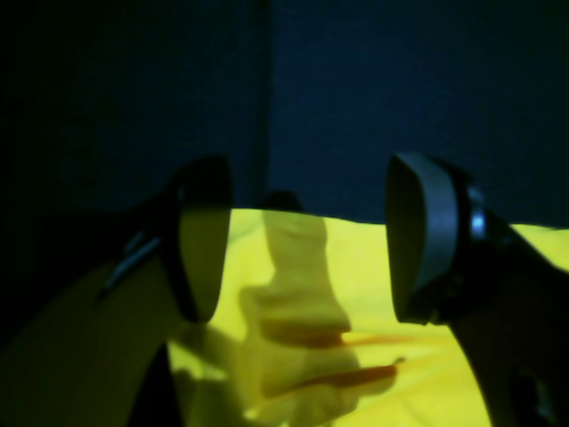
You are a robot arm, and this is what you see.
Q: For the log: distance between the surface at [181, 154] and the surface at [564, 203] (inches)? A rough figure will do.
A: About 8 in, straight-line.
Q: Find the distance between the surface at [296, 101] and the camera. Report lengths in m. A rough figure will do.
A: Roughly 0.21 m from the viewpoint.
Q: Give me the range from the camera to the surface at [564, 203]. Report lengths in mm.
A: Around 196 mm.
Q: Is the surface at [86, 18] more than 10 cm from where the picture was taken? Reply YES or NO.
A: YES
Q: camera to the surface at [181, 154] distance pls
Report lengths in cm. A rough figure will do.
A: Maybe 20 cm.
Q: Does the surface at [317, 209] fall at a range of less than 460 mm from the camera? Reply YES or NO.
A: YES
